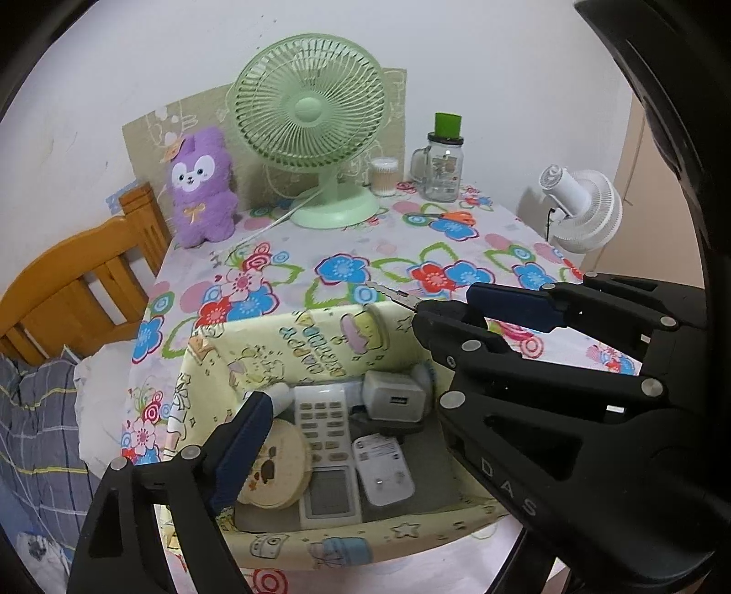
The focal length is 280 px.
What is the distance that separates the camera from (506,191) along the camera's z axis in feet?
2.389

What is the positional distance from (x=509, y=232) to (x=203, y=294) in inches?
20.64

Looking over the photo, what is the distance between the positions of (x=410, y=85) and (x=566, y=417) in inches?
25.89

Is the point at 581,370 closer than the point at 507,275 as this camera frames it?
Yes

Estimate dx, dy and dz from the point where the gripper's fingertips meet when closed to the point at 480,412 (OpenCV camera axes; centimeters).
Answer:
(3.1, -1.0, -6.2)

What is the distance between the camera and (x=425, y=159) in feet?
1.581

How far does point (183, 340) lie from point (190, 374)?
0.585ft

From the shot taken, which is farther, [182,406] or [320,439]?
[320,439]

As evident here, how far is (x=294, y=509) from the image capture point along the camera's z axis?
0.532 feet

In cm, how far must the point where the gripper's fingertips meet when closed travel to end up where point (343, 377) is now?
11.0

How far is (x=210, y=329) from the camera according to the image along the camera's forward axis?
18.2cm

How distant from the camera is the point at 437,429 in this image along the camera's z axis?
0.221 m

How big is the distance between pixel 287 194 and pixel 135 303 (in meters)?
0.470

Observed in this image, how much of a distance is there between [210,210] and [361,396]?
414 mm

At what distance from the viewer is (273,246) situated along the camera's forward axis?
1.412 ft

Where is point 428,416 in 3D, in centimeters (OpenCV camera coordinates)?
(5.2, 8.4, 22.9)

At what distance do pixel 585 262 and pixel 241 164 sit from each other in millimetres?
1488

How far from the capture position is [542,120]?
0.558m

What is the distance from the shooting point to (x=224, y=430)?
0.277ft

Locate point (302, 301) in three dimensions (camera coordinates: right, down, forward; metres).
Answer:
(-0.080, -0.022, 0.338)

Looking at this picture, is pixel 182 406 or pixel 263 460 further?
pixel 263 460

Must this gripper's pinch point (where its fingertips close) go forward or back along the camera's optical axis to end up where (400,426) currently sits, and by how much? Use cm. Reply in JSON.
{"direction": "forward", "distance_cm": 4.9}

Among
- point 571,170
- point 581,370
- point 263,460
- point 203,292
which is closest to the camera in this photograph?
point 581,370

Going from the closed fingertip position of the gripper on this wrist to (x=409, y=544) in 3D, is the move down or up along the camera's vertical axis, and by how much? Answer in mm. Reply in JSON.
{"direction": "down", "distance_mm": 68}

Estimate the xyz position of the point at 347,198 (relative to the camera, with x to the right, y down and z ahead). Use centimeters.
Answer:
(-3.8, -22.8, 49.3)

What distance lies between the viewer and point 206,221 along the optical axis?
41.7 cm

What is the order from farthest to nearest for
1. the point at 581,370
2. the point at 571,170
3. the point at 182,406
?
the point at 571,170, the point at 182,406, the point at 581,370
